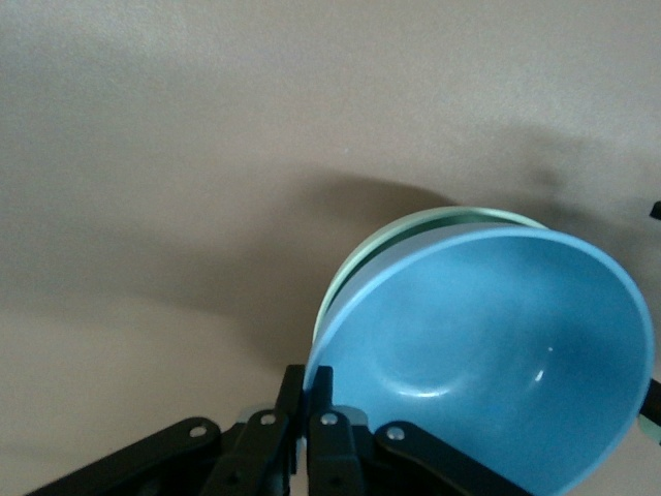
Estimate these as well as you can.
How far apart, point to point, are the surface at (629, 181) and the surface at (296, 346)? 21.0 cm
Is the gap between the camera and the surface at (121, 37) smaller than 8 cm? no
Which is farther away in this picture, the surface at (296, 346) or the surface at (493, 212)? the surface at (296, 346)
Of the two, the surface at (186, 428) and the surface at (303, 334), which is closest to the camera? the surface at (186, 428)
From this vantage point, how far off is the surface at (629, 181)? 21.8 cm
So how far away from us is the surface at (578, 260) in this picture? 14.9 cm
